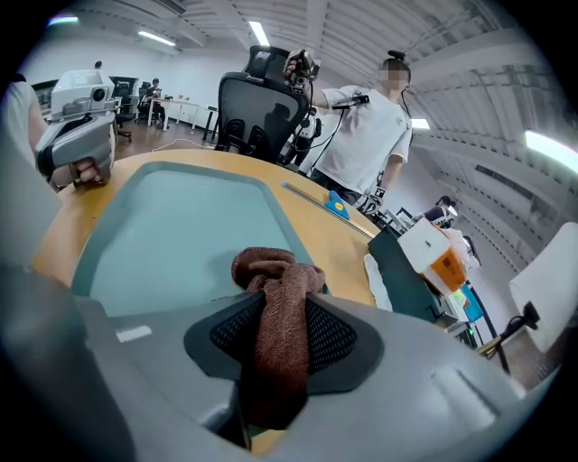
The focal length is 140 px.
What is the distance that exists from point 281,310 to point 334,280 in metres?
0.13

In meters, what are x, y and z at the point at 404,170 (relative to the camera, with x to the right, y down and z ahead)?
(3.275, -1.576, 2.960)

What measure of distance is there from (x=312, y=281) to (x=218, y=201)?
18.1 centimetres

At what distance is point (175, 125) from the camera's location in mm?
2789

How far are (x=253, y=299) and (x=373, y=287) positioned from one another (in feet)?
0.71

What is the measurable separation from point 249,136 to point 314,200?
596mm

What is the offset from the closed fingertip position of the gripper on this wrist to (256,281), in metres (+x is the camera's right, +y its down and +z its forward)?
(-0.020, -0.003, 0.011)

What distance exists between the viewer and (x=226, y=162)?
0.33m

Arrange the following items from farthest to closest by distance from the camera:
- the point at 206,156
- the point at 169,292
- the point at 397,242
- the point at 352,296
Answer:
the point at 206,156, the point at 397,242, the point at 352,296, the point at 169,292

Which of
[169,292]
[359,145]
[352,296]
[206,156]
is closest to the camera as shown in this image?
[169,292]

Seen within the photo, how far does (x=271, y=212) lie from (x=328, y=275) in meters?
0.14

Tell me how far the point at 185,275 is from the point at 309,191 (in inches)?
16.33

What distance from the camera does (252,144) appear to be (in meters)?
0.71

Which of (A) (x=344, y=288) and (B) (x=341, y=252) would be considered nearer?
(A) (x=344, y=288)

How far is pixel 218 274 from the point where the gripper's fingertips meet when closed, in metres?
0.06

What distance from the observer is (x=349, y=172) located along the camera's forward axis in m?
0.68

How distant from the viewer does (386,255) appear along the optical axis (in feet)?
0.82

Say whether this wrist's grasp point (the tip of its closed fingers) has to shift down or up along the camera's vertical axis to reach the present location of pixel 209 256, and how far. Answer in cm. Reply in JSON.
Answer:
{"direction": "up", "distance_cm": 2.1}

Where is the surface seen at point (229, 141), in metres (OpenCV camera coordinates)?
(-0.313, -0.468, 0.645)

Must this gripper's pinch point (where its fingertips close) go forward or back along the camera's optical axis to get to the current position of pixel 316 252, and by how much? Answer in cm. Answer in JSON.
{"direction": "forward", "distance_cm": 11.5}

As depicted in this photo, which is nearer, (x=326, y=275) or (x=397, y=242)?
(x=326, y=275)

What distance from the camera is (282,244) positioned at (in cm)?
19.6

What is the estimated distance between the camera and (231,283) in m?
0.12

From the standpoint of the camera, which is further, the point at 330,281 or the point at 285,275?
the point at 330,281

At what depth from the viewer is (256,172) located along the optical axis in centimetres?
36.1

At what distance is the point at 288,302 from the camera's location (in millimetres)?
90

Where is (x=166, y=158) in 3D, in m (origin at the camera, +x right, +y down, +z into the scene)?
(-0.260, -0.147, 0.218)
